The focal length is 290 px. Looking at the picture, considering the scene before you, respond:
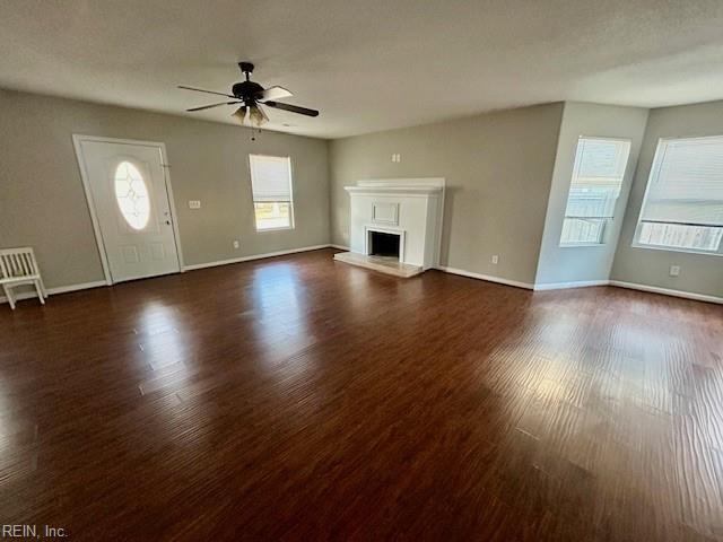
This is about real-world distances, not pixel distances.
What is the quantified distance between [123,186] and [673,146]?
7539 millimetres

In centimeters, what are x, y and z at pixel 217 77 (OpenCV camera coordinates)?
(-142, -190, 283)

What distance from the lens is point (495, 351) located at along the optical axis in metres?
2.58

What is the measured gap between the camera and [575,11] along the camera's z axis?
175cm

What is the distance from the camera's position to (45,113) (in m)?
3.47

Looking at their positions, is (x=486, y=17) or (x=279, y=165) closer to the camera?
(x=486, y=17)

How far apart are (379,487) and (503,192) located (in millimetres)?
4077

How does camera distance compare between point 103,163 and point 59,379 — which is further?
point 103,163

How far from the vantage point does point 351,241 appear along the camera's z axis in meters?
6.05

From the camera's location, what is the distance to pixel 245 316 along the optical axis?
3275mm

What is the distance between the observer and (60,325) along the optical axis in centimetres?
302

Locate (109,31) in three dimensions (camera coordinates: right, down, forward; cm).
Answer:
(-175, -166, 199)

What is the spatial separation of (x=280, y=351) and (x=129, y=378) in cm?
112

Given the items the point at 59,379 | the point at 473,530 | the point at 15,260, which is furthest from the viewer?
the point at 15,260

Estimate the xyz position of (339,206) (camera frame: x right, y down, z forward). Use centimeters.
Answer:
(-51, -151, 670)

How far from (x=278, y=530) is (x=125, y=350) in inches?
88.6

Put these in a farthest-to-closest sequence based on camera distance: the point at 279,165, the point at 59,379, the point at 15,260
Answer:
the point at 279,165 → the point at 15,260 → the point at 59,379

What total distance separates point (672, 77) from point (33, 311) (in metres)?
7.18

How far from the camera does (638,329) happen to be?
10.0 feet

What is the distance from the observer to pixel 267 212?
5875mm

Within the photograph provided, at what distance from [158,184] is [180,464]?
4.36m

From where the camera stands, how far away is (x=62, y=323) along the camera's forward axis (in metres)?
3.07

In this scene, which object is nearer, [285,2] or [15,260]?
[285,2]
